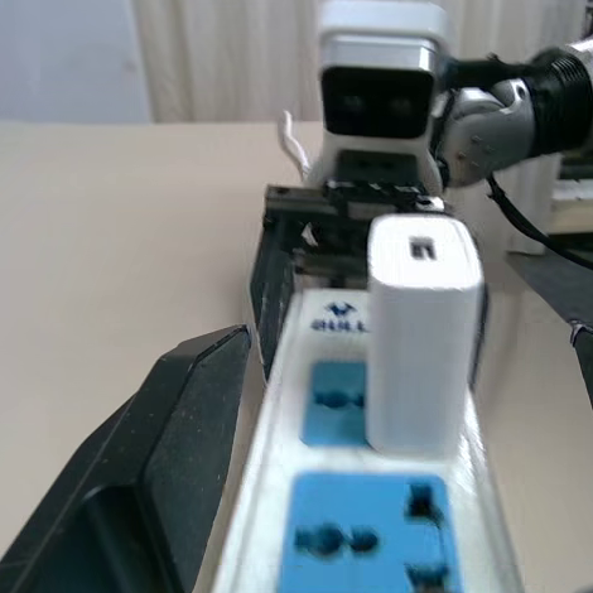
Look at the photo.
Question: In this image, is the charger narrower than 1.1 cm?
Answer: No.

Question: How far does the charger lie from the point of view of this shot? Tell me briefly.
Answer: I'd estimate 10.6 cm.

